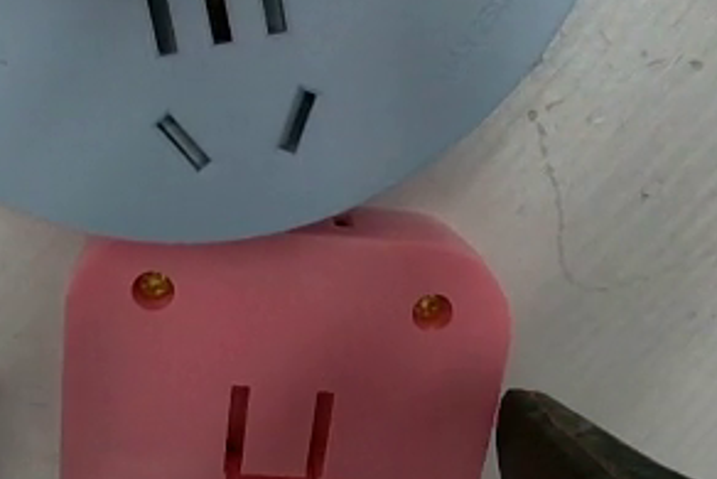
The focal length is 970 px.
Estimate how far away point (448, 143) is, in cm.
11.6
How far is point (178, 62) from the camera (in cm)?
11.0
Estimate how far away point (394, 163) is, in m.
0.116
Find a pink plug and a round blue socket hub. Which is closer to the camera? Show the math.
Pink plug: pixel (286, 406), depth ≈ 14.3 cm
Round blue socket hub: pixel (163, 1), depth ≈ 10.7 cm
Compare the depths: 10.7 < 14.3
Closer to the camera: round blue socket hub
